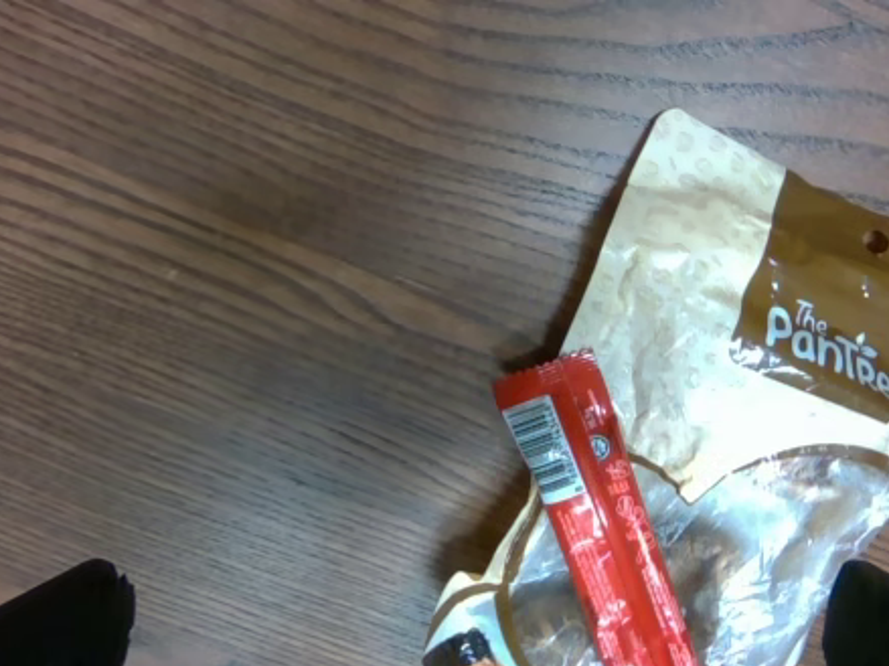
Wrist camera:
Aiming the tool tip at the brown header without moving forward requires 11.5 centimeters right and 0.6 centimeters up.
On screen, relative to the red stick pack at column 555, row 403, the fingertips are lower.
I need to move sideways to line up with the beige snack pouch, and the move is 10.6 centimeters right.
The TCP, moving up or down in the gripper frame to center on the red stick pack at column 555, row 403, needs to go 2.7 centimeters down.
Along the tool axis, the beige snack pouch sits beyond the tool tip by 10.3 centimeters.
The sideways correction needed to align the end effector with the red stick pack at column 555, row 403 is 2.8 centimeters right.
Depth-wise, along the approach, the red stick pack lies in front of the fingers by 10.5 centimeters.
